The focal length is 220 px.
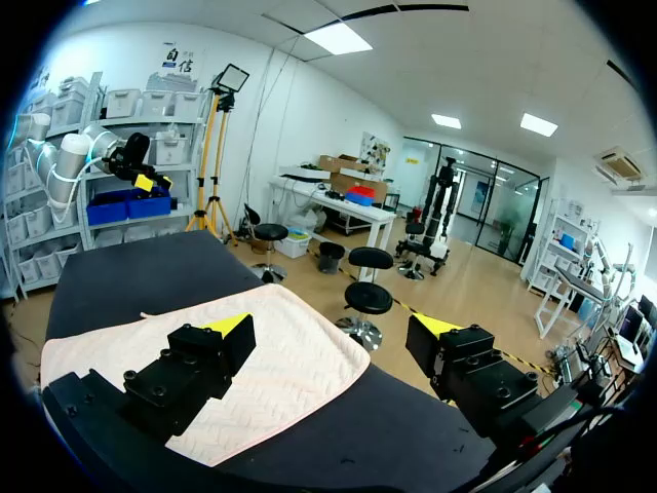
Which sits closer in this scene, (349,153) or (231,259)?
(231,259)

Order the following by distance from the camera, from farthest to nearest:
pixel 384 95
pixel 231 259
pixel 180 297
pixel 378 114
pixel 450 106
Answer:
pixel 378 114 → pixel 384 95 → pixel 450 106 → pixel 231 259 → pixel 180 297

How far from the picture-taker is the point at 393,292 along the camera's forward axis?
2.021m

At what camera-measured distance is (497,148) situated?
2.894 meters

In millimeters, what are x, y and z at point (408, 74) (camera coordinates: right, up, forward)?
(879, 2006, 1860)

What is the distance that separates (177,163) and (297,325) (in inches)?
73.52

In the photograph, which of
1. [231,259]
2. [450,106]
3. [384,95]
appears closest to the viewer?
[231,259]

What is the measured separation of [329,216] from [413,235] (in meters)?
1.235

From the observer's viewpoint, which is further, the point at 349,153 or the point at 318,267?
the point at 349,153

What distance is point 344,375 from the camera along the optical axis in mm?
344

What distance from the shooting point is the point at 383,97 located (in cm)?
278.1

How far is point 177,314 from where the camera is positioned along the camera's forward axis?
0.374 m

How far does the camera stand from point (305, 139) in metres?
2.582

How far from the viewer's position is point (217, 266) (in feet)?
1.968

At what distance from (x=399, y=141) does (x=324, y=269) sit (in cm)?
372.4

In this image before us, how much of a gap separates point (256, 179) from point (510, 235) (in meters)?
4.473

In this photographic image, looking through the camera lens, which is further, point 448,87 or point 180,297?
point 448,87

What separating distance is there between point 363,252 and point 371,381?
1028 mm

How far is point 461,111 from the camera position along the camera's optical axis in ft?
7.386

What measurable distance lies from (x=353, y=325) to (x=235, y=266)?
1.058 meters

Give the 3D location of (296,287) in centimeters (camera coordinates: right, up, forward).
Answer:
(-31.8, -36.3, 179.4)

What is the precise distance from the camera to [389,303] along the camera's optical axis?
124.4cm

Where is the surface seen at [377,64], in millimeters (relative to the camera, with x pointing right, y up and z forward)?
(506, 2090, 1828)
